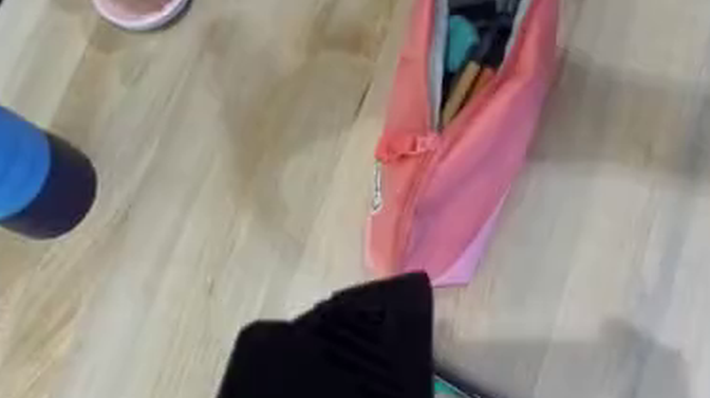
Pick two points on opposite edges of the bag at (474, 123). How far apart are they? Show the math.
Physical size ≈ 9.6 cm
Endpoints: (390, 101), (529, 137)
Size in pixels = sqrt((529 - 390)^2 + (137 - 101)^2) = 144 px
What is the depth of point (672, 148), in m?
0.489
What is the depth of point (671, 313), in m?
0.463
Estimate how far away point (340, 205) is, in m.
0.500
